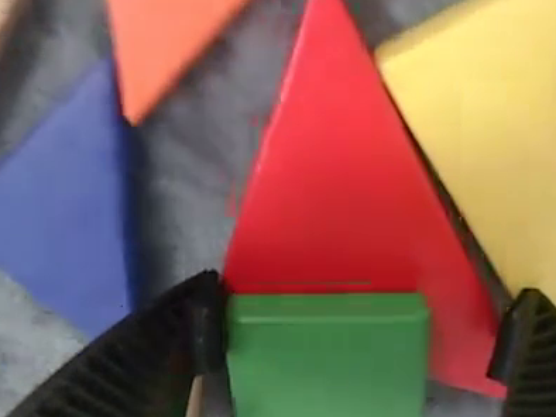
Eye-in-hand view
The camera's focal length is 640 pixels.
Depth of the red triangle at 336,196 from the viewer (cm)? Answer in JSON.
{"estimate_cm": 10.8}
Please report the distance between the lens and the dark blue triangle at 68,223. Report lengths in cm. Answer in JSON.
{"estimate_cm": 10.9}
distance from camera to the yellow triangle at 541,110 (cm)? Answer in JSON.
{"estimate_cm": 10.1}
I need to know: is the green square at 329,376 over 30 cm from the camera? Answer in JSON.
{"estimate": false}
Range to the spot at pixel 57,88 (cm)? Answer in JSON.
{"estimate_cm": 10.4}
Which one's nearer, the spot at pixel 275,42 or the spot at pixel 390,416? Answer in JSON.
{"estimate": "spot at pixel 275,42"}
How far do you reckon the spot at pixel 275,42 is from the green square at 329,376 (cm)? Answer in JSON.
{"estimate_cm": 5.9}
